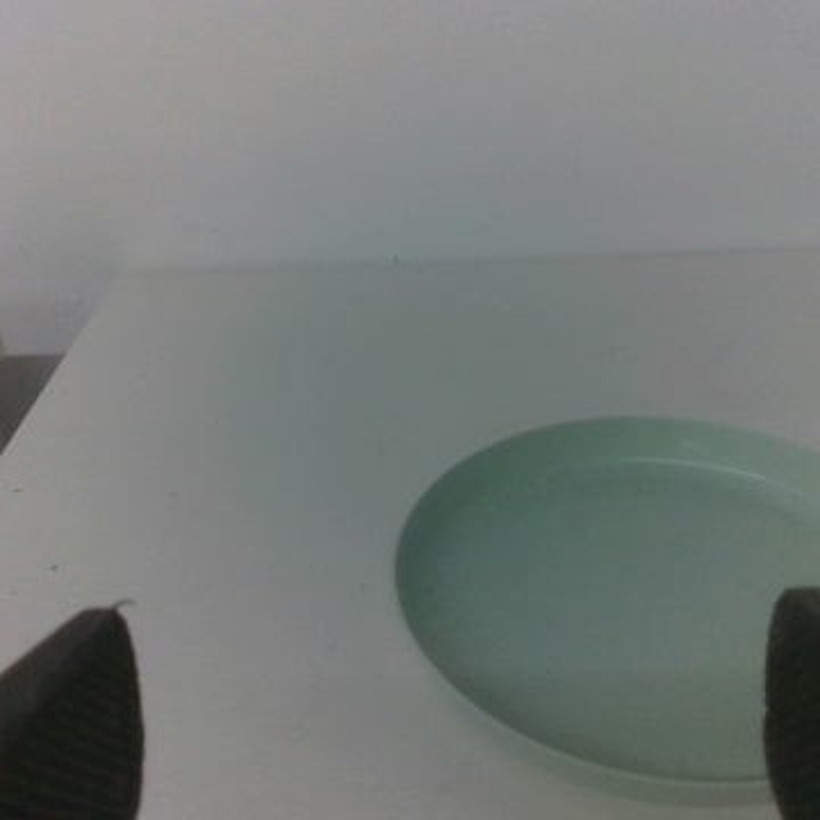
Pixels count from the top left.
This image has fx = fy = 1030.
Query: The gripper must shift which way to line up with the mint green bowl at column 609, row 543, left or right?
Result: For the mint green bowl at column 609, row 543, it's right.
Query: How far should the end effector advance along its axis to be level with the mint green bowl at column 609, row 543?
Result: 9.9 inches more.
